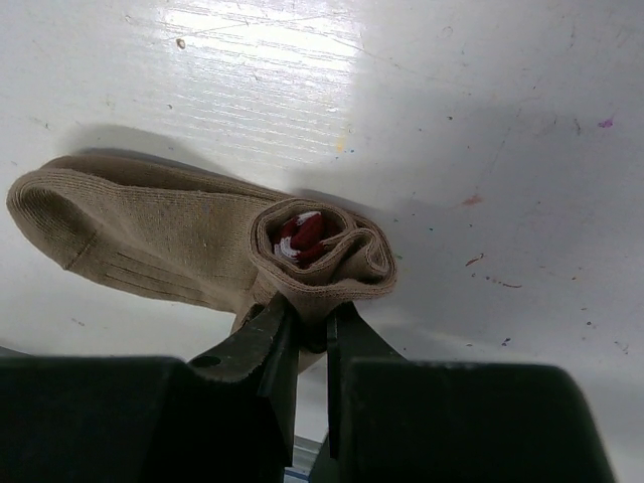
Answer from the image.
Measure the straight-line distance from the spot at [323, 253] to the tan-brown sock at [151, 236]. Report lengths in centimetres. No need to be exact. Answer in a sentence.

The distance from the spot at [323, 253] to the tan-brown sock at [151, 236] is 7 cm.

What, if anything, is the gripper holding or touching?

The gripper is holding a bunched piece of brown knitted fabric that resembles a sock.

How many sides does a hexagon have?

A hexagon has six sides.

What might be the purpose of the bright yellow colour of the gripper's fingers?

The gripper's fingers are not bright yellow; they are black.

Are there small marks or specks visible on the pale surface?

Yes, several small marks and specks are visible on the pale surface.

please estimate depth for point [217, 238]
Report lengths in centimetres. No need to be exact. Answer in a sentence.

Measured from the camera, point [217, 238] is 16 cm away.

